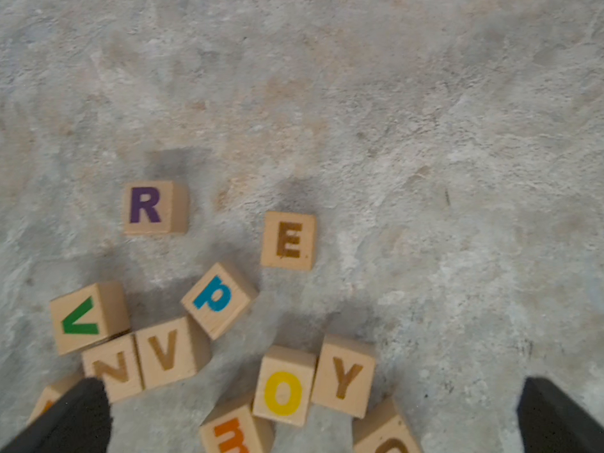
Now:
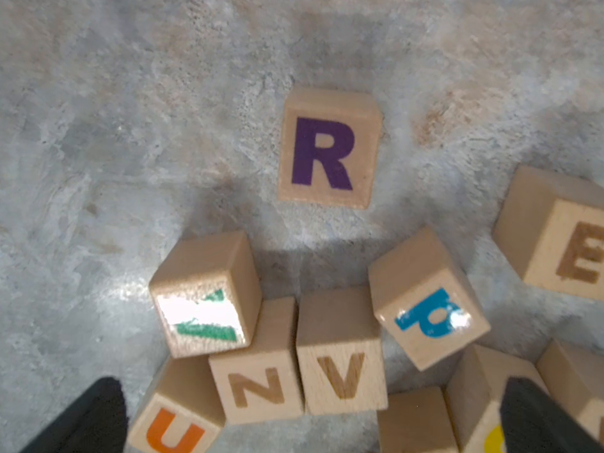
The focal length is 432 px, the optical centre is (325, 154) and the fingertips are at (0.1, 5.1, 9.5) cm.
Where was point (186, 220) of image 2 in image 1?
[85, 280]
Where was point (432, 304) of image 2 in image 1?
[213, 287]
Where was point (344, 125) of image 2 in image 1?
[154, 188]
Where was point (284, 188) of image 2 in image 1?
[126, 226]
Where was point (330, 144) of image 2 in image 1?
[148, 199]
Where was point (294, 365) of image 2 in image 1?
[134, 347]
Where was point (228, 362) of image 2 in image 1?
[93, 352]
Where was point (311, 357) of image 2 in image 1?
[144, 339]
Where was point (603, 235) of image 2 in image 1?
[295, 227]
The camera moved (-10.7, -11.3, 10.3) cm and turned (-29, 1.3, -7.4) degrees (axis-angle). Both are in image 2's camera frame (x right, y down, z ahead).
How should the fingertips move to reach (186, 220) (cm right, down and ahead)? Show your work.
Match in image 1: (85, 280)
Lens distortion: small
Corrected for the turn = (85, 280) rotated by (29, -1.3, 7.4) degrees = (71, 24)
Parallax in y = 24 - 220 = -196 px
Pixels from centre = 24 - 154 = -130 px
Depth = (focal length * move down - pixels from centre * move ahead) / parallax = (432 * (-11.3) - (-130) * 10.3) / (-196) = (-4881.6 - (-1339)) / (-196) = -3542.6 / (-196) = 18.1 cm
Right of the camera ≈ -5.8 cm
Down from the camera ≈ 2.6 cm
Offset = (right, down, depth) - fingertips = (-5.8, 2.6, 18.1) - (0.1, 5.1, 9.5) = (-5.9, -2.5, 8.6) cm
Between the fingers? no
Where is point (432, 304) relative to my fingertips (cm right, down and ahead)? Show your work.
Match in image 1: (213, 287)
Lens distortion: small
Corrected for the turn = (213, 287) rotated by (29, -1.3, 7.4) degrees = (202, 48)
Parallax in y = 48 - 304 = -256 px
Pixels from centre = 48 - 154 = -106 px
Depth = (focal length * move down - pixels from centre * move ahead) / parallax = (432 * (-11.3) - (-106) * 10.3) / (-256) = (-4881.6 - (-1091.8)) / (-256) = -3789.8 / (-256) = 14.8 cm
Right of the camera ≈ 3.7 cm
Down from the camera ≈ 4.8 cm
Offset = (right, down, depth) - fingertips = (3.7, 4.8, 14.8) - (0.1, 5.1, 9.5) = (3.6, -0.3, 5.3) cm
Between the fingers? no
